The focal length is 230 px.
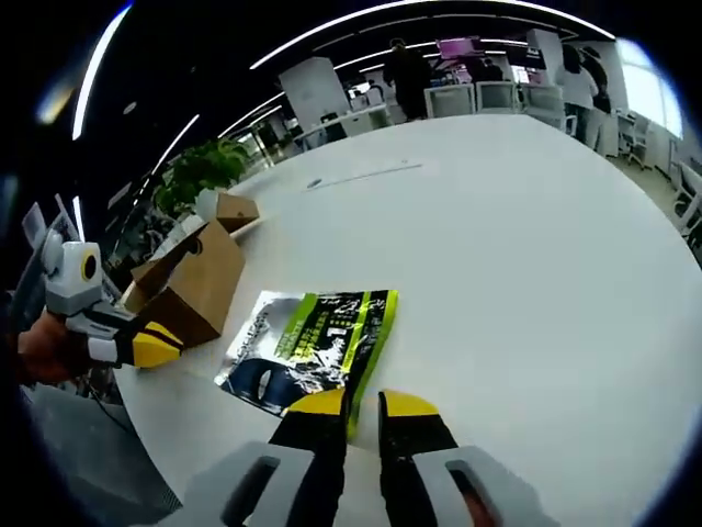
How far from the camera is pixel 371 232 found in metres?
0.265

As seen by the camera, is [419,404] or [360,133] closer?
[419,404]

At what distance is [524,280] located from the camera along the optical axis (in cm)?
14.8

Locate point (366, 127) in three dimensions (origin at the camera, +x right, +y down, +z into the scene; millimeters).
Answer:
(70, -2014, 2553)

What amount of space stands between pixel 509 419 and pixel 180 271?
12.15 inches

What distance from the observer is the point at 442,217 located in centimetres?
23.8

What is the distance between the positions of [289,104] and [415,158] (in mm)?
5936

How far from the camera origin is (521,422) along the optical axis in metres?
0.088

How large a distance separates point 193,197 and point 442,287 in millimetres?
704

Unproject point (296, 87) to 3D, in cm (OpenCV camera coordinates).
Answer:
(-150.6, -452.3, 381.7)

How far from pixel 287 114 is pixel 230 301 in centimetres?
612.5

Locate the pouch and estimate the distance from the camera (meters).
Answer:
[313, 340], 0.179 meters

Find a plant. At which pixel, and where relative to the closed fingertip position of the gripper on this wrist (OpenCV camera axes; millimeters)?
[197,170], offset (-527, -407, 408)

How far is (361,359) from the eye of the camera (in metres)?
0.152

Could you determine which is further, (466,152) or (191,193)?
(191,193)

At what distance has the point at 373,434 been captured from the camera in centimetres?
11.6

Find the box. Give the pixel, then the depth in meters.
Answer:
[203,280], 0.227 meters

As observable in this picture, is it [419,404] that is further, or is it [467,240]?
[467,240]

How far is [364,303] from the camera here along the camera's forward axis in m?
0.188

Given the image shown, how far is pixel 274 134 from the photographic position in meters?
4.745
